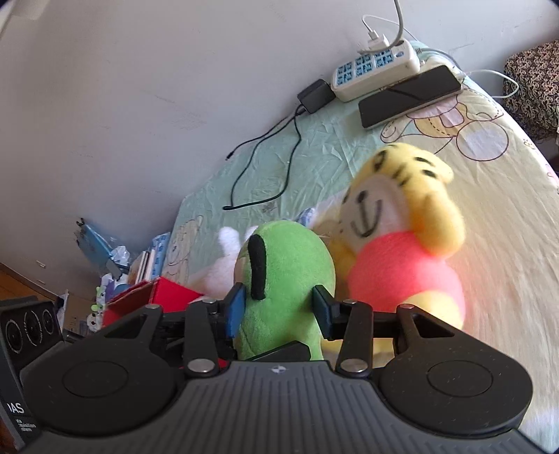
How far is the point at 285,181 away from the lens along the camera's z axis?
0.45m

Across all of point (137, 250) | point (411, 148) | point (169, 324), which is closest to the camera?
point (169, 324)

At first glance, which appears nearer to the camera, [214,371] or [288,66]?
[214,371]

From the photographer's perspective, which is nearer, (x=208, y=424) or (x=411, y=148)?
(x=208, y=424)

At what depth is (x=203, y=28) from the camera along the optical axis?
39.8 centimetres

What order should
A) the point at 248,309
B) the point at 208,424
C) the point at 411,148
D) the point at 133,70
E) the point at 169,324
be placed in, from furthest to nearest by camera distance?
the point at 133,70, the point at 411,148, the point at 248,309, the point at 169,324, the point at 208,424

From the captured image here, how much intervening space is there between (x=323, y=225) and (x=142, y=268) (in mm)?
671

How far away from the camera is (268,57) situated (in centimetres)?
46.0

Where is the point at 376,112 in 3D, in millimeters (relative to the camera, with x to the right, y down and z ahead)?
(150, -177, 361)

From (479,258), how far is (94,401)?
267 millimetres

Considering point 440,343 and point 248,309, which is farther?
point 248,309

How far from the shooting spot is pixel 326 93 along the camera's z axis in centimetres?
47.0

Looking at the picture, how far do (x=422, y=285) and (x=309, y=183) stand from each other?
284mm

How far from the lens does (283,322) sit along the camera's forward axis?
117 mm

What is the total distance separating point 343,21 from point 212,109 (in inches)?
14.03

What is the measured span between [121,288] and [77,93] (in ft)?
2.02

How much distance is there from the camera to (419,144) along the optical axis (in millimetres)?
289

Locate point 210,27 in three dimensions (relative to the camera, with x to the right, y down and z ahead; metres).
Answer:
(-0.141, -0.400, 0.399)

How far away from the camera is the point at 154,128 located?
1.935 feet

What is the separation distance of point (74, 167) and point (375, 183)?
92.4 cm

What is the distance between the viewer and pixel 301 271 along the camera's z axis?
0.423 ft

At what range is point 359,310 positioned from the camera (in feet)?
0.28

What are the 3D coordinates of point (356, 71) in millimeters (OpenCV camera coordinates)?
(140, -284, 403)
